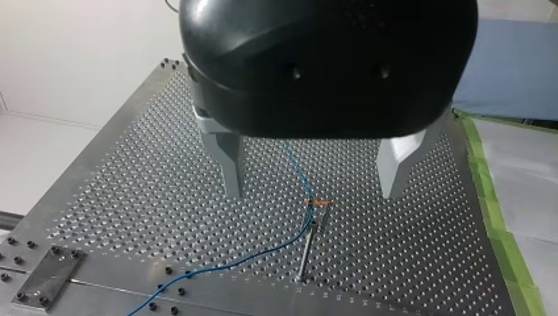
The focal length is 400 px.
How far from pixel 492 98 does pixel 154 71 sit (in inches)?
36.96

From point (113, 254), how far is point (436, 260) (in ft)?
1.709

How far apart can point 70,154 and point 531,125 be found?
1765 millimetres

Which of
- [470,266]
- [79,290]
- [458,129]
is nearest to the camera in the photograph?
[79,290]

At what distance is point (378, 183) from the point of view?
81.5 cm

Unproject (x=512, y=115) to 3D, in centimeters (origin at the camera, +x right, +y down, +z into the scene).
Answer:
(62.5, -15.1, 109.6)

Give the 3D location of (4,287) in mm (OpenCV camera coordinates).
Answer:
(-383, 161, 547)

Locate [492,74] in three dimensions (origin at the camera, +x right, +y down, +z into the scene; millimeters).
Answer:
(624, -286, 1197)

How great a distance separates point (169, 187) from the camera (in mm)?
736

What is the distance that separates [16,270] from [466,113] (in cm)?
106.3

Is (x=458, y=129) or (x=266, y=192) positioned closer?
(x=266, y=192)

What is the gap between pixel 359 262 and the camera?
65.4 cm

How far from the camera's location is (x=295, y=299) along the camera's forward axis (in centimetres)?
58.8

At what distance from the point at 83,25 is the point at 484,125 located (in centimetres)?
150.3

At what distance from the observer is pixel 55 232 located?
0.628 metres

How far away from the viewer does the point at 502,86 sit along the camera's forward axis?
116.6 cm

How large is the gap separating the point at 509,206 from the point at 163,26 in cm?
133.7

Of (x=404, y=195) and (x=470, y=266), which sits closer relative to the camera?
(x=470, y=266)

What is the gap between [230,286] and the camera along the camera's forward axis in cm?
59.2

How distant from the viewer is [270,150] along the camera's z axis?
2.814ft

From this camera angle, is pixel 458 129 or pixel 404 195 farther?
pixel 458 129

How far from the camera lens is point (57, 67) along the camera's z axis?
68.59 inches

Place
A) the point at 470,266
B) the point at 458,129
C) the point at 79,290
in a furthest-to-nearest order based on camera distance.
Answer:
the point at 458,129, the point at 470,266, the point at 79,290
